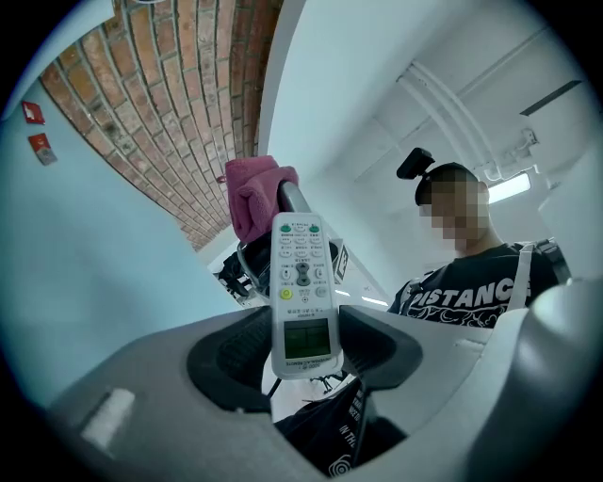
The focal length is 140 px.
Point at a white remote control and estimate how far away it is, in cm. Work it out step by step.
Pixel: (301, 292)
Opposite edges: (269, 296), (333, 294)
Size in the image = √((333 − 269)² + (296 − 294)²) = 64 px
Actual size ≈ 4.9 cm
Depth = focal length × actual size / size in the image = 140 × 4.9 / 64 = 10.7 cm
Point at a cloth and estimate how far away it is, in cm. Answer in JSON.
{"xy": [252, 193], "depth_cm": 11.4}
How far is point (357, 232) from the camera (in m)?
2.312
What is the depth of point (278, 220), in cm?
11.8
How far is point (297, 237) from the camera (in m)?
0.115
